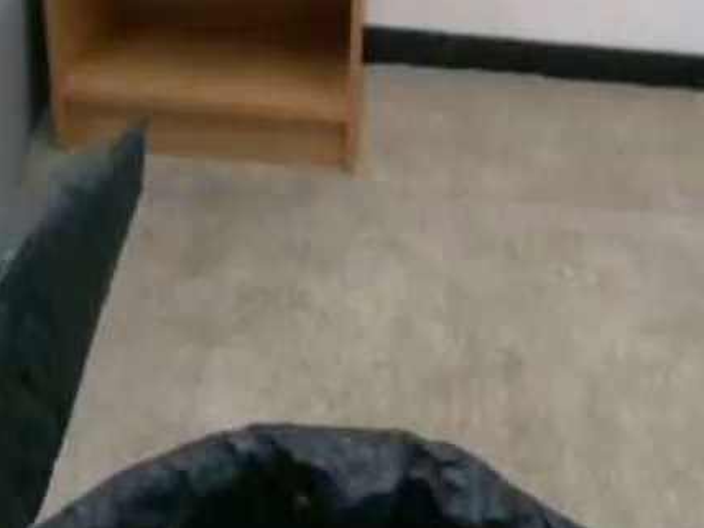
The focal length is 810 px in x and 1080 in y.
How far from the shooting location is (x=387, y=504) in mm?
308

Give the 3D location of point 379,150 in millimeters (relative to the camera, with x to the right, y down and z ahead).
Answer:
(40, -120, 1116)

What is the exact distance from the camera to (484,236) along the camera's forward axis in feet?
3.195

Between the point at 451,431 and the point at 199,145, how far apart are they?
492mm

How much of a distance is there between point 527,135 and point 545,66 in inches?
7.66

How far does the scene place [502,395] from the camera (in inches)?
30.57

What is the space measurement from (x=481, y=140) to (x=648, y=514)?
556 mm

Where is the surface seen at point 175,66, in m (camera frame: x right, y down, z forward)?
(-0.242, -0.206, 1.106)

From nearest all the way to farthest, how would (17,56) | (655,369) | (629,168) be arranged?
(655,369)
(17,56)
(629,168)

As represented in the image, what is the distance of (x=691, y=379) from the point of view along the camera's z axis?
0.807 metres

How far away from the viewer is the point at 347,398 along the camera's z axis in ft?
2.497

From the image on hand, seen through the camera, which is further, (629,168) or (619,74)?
(619,74)

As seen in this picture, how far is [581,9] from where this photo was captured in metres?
1.284

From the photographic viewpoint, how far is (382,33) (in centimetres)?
131.4

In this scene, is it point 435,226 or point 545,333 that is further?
point 435,226

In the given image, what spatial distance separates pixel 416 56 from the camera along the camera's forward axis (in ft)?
4.348

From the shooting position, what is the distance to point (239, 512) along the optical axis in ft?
1.006

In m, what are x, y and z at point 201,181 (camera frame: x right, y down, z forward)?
(-0.188, -0.080, 1.020)

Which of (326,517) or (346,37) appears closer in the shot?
(326,517)

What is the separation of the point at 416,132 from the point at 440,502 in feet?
2.878

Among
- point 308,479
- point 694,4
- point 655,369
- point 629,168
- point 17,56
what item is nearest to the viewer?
point 308,479

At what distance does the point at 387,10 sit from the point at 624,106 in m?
0.401

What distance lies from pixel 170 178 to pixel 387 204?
27.5 centimetres
